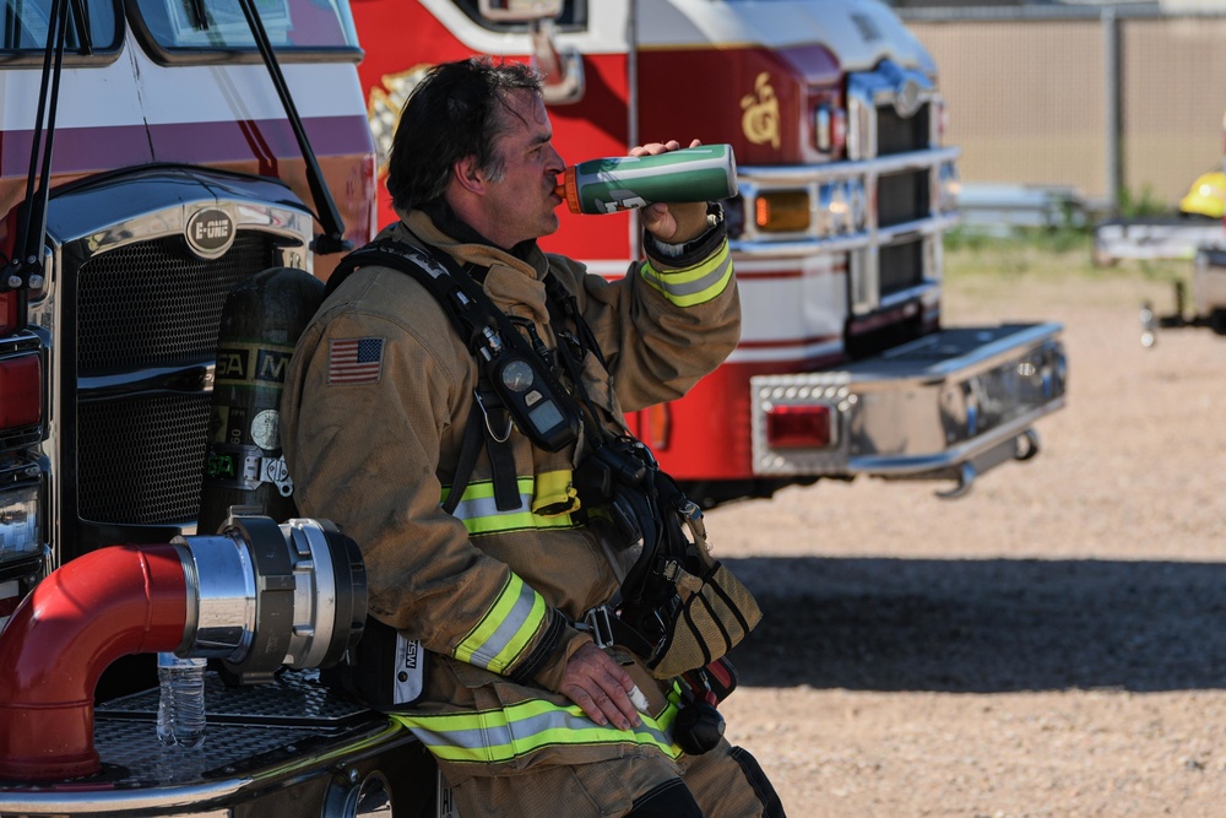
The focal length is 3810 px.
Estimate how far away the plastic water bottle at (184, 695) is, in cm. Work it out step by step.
Opposite edges: (183, 658), (181, 746)
Real size ≈ 14.7 cm
Apparent size = √((183 − 181)² + (746 − 658)²) = 88 px
Depth = focal length × real size ÷ apparent size = 3810 × 14.7 ÷ 88 = 636.4 cm
